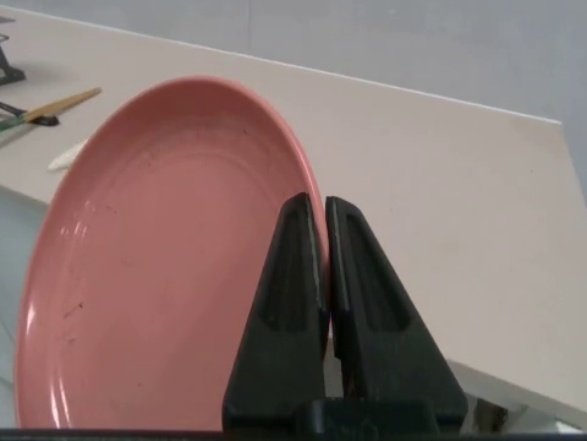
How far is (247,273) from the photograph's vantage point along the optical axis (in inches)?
6.06

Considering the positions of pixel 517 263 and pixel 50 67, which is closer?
pixel 517 263

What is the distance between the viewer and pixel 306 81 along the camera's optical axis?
797mm

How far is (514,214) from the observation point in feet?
1.663

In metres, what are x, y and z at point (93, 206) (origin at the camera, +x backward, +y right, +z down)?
(-0.207, -0.104, -0.007)

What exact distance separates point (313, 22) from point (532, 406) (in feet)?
2.275

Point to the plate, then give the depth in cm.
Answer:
[158,245], 18.5 cm

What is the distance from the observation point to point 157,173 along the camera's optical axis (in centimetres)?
19.2

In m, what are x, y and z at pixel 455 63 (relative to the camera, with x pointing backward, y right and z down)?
(-0.697, 0.285, -0.277)

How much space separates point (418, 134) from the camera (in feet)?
2.210

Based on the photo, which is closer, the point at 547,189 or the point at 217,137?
the point at 217,137

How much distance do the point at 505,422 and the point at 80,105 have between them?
694 mm

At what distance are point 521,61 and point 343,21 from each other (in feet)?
1.028

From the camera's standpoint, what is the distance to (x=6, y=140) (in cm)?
52.8

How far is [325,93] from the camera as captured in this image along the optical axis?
760mm

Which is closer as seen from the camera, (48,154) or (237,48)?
(48,154)

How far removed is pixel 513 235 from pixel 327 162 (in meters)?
0.252

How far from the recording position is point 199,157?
7.05 inches
